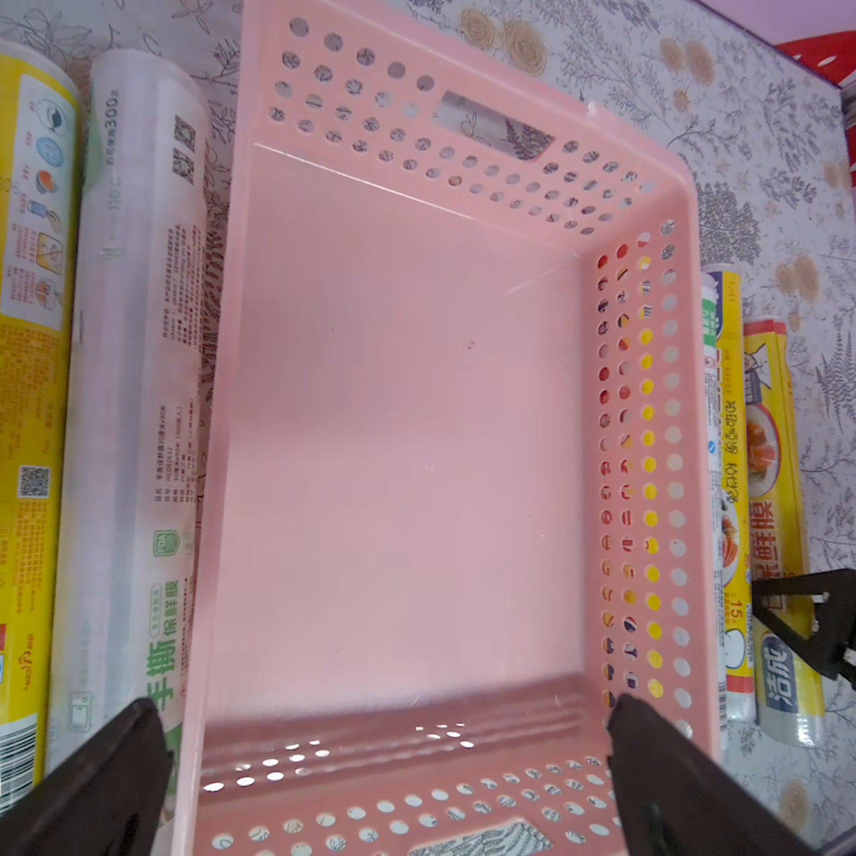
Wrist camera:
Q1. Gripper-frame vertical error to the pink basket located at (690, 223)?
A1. Up 7.0 cm.

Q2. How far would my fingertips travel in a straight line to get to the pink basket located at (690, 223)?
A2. ~29.2 cm.

